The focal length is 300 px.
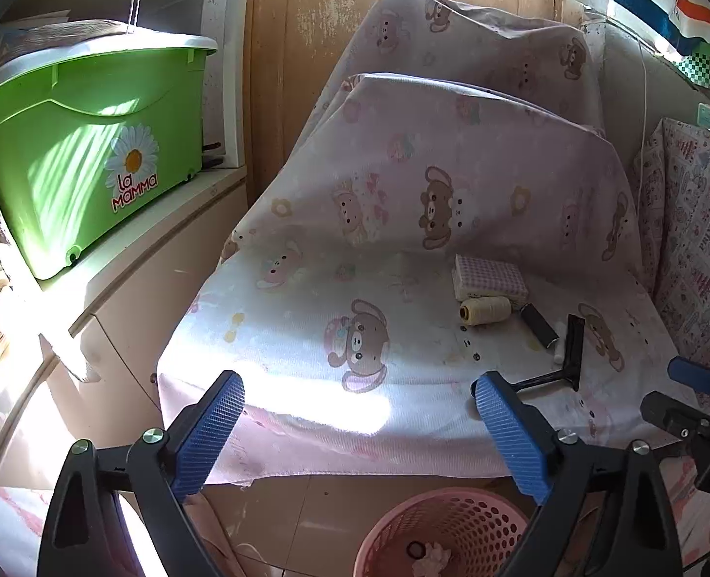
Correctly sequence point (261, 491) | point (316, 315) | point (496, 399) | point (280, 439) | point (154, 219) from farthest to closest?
point (261, 491)
point (154, 219)
point (316, 315)
point (280, 439)
point (496, 399)

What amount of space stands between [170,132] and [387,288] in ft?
1.42

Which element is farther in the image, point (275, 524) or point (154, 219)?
point (275, 524)

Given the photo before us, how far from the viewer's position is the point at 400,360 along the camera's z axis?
0.739ft

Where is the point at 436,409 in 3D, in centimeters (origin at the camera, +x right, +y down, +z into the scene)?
(5.6, 8.3, 19.0)

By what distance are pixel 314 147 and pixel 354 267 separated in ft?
0.44

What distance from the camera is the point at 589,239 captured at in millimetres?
293

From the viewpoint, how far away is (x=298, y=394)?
7.73 inches

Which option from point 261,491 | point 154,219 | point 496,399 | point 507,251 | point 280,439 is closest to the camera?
point 496,399

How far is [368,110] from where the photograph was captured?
0.860ft

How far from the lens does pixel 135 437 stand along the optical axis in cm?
32.1

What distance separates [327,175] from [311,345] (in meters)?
0.17

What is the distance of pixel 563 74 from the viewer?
1.041ft

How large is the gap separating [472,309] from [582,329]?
14.0 cm

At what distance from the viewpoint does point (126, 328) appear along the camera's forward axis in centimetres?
31.4

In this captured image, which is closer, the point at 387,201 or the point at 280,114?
the point at 387,201

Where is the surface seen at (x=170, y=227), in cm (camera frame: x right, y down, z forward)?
(-27.6, -9.0, 38.1)

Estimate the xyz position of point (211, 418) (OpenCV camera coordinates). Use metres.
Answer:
(-0.046, 0.041, 0.081)

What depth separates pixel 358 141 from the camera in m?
0.28

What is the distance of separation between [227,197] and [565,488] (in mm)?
614

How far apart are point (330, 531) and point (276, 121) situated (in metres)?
0.90

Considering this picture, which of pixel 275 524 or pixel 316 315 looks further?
pixel 275 524

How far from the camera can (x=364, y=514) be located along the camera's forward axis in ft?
1.48
